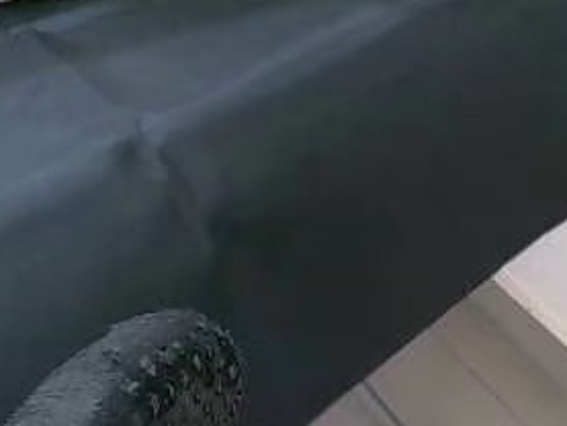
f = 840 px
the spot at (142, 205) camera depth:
9.6 in.
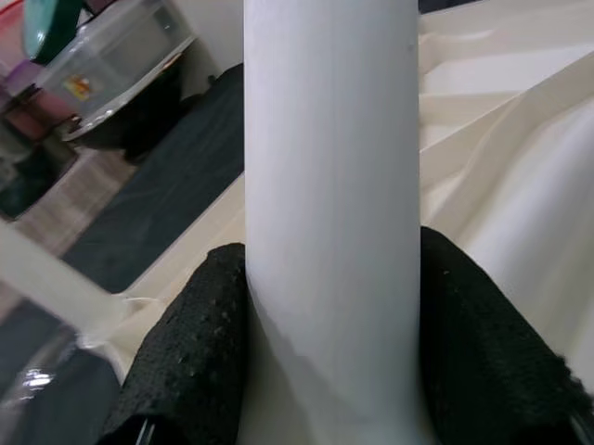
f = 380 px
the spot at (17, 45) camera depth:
37.6 in.
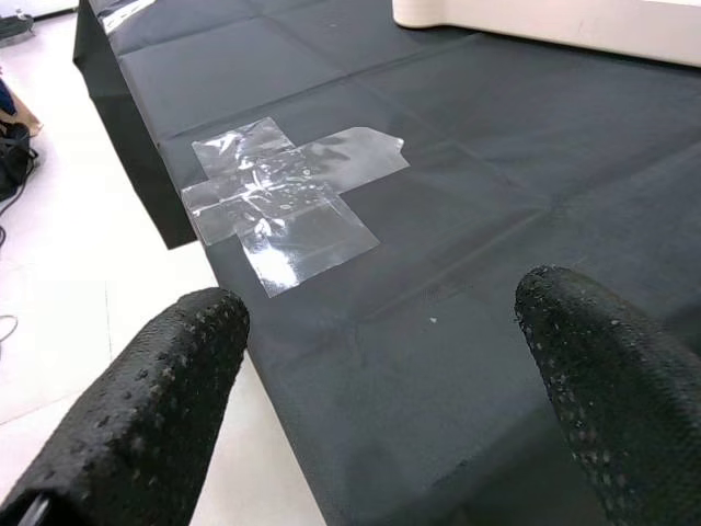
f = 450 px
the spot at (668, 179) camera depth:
9.5 in.
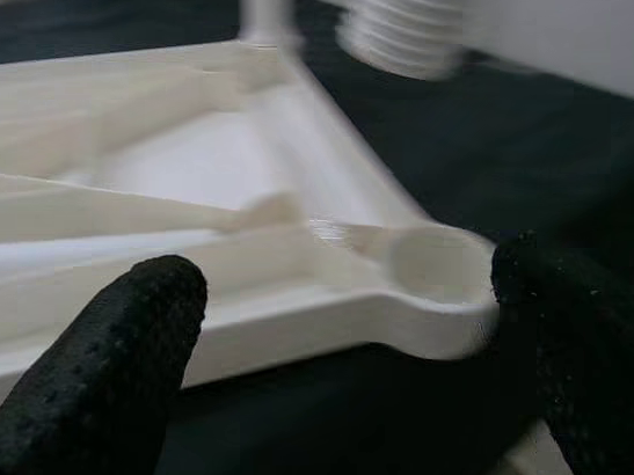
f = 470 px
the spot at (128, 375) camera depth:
2.6 in.
